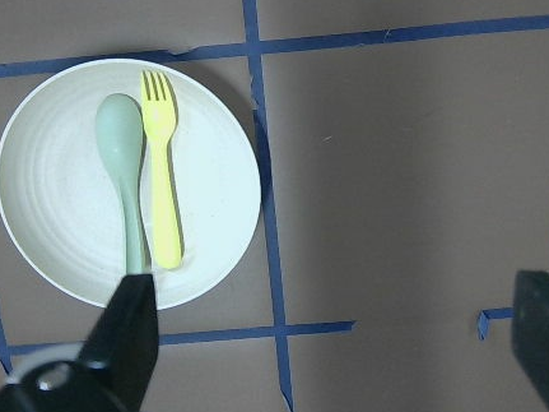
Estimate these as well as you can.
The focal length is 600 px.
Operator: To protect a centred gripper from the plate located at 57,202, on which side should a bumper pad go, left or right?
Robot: Left
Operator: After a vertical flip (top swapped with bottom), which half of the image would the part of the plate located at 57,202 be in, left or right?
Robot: Left
